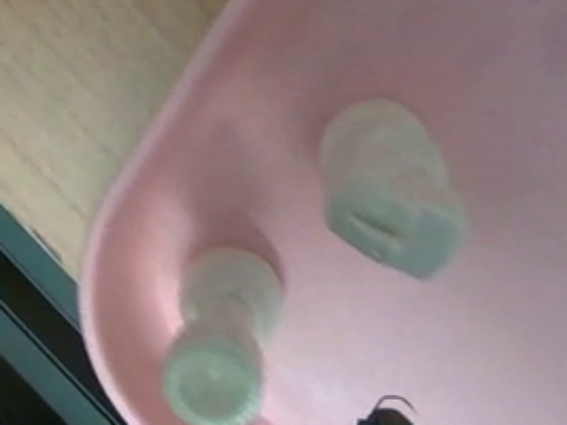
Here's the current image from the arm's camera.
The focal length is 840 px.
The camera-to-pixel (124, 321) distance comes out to 132mm.
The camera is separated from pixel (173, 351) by 109mm.
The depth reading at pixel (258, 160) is 130mm.
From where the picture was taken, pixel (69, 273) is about 140mm away.
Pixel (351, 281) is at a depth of 135mm.
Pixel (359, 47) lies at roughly 124mm from the camera.
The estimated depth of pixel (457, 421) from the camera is 142mm.
